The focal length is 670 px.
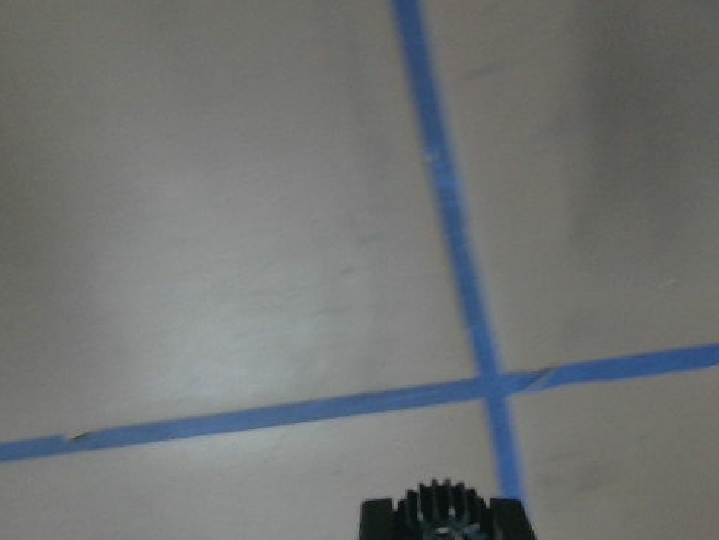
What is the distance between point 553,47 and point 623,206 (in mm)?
61

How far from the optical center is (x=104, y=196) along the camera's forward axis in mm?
266

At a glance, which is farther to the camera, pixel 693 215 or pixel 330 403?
pixel 330 403

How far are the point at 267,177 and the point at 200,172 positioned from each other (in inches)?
1.00

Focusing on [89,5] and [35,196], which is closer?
[89,5]

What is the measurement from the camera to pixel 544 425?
272 millimetres

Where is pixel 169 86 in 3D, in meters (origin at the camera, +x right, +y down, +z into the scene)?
(-0.068, -0.066, 0.248)

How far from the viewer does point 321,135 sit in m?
0.246

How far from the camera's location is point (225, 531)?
0.313m

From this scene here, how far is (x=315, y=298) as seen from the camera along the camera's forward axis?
0.878ft

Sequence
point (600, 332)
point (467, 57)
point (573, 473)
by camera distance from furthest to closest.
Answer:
point (573, 473), point (600, 332), point (467, 57)

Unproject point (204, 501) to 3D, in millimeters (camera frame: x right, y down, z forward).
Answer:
(-70, 106, 308)

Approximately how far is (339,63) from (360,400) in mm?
133

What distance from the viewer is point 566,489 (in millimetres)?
280

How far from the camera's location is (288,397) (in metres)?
0.284

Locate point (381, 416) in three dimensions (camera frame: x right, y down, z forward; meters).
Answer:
(0.009, 0.062, 0.281)

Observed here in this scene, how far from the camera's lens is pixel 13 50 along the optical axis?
0.252 m

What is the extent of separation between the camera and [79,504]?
1.046 feet

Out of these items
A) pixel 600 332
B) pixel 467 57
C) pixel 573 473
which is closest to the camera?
pixel 467 57

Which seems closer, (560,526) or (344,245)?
(344,245)

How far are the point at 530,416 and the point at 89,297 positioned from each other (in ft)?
0.612

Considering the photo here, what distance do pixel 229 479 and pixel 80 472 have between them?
0.229 ft

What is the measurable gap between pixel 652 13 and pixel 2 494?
13.44 inches
